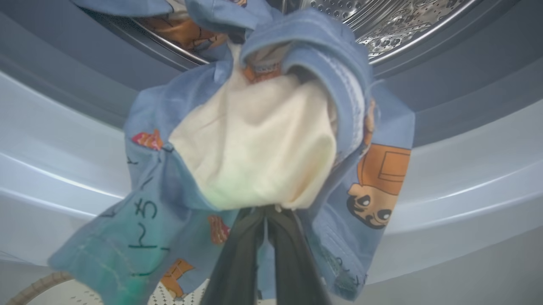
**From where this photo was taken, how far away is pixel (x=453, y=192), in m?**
I'd say 0.144 meters.

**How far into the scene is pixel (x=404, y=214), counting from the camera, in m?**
I'd estimate 0.156 meters.

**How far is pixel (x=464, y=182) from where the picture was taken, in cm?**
Estimated at 14.0 centimeters.

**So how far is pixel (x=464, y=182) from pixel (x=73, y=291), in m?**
Straight line: 0.331 meters.

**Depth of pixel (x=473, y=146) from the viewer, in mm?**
The camera is 120 millimeters from pixel (x=473, y=146).

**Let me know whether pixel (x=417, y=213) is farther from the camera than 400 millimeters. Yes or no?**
no

